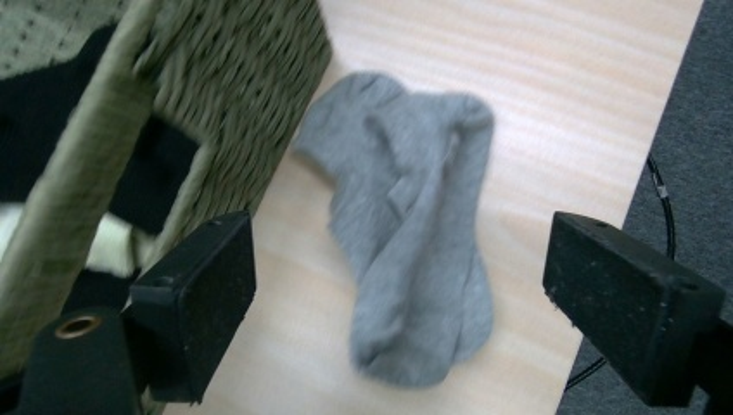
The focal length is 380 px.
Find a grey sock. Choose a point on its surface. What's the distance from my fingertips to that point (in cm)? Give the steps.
Where the fingertips would meet: pixel (395, 229), depth ~ 11.2 cm
Grey sock: pixel (395, 142), depth ~ 18.2 cm
Forward = object depth - fingertip depth = 18.2 - 11.2 = 7.0 cm
Right of the fingertips ~ 0.5 cm
Down from the fingertips ~ -3.8 cm
Total distance = sqrt(forward**2 + right**2 + down**2) = sqrt(7.0**2 + 0.5**2 + (-3.8)**2) = 8.0 cm
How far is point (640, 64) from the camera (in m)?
0.200
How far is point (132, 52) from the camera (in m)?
0.097
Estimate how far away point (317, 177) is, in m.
0.209
